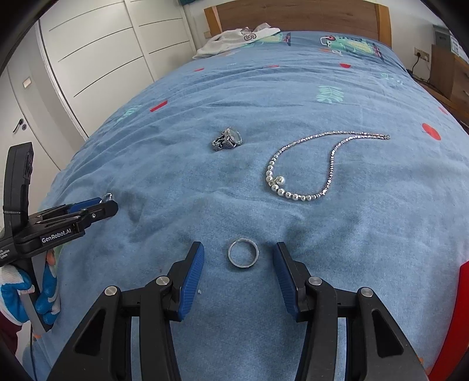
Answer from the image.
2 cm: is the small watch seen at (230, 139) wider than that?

Yes.

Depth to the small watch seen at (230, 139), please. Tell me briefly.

In this image, the depth of the small watch seen at (230, 139) is roughly 18.7 cm.

